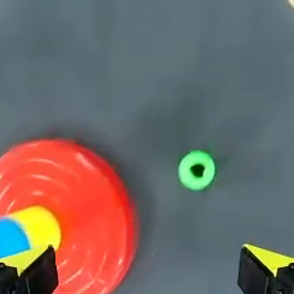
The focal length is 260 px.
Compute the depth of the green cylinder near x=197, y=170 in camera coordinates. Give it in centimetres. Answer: About 17.4 cm from the camera.
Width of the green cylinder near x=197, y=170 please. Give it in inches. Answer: 1.0 in or so.
